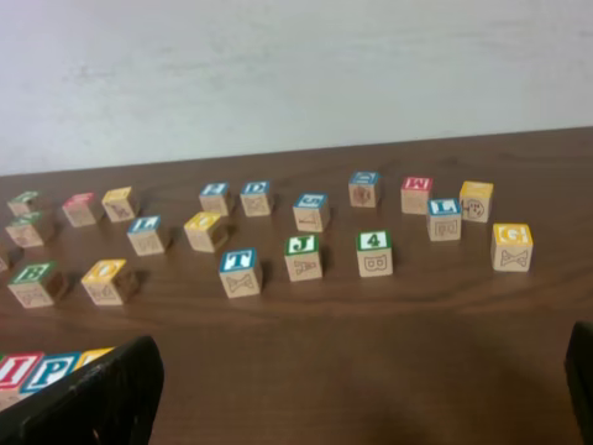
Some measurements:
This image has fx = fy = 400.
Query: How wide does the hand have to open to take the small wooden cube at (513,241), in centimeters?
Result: 3.3 cm.
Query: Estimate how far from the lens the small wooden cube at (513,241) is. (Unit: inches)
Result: 13.3 in.
